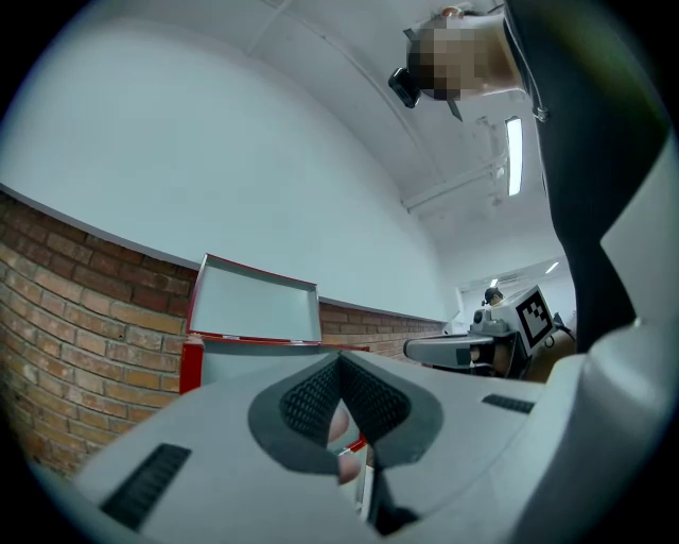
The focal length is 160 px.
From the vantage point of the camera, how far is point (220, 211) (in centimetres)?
39.7

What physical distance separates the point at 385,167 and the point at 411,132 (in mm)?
522

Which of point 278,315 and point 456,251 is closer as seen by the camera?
point 278,315

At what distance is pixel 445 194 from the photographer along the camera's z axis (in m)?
1.786

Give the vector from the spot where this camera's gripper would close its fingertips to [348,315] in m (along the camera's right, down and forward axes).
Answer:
(0.043, 0.189, 0.774)

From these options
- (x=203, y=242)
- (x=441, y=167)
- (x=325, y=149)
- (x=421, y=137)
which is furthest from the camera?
(x=441, y=167)

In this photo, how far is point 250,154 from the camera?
1.655 feet

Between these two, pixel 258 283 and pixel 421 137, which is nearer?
pixel 258 283

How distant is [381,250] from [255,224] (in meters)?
0.846

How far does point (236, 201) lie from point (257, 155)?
260 millimetres

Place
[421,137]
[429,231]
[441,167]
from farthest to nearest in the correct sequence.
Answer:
[429,231] → [441,167] → [421,137]

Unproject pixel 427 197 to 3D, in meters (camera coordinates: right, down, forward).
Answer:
(1.149, -0.985, 1.840)

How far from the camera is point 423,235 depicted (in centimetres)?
245.9

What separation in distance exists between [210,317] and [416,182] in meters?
2.536

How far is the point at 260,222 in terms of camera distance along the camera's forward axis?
1.612 ft

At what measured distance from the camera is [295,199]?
0.628 meters

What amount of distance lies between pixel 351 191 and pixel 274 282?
832mm

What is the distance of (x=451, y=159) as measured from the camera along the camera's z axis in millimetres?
1639

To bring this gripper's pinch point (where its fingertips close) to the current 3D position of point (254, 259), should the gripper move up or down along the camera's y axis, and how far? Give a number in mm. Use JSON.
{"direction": "up", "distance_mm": 91}

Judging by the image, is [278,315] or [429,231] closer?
[278,315]

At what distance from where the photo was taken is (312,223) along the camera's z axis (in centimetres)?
67.1

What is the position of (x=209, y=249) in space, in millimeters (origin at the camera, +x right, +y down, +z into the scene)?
(-350, -62, 360)

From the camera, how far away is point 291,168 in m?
0.650

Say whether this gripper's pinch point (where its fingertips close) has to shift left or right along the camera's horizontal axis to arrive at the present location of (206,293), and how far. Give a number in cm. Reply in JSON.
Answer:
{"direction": "left", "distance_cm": 32.8}

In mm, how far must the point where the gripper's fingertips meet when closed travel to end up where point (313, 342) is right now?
374

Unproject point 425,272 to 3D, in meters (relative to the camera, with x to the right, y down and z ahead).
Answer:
(1.150, 0.007, 1.979)

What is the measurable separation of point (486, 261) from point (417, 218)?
1.945m
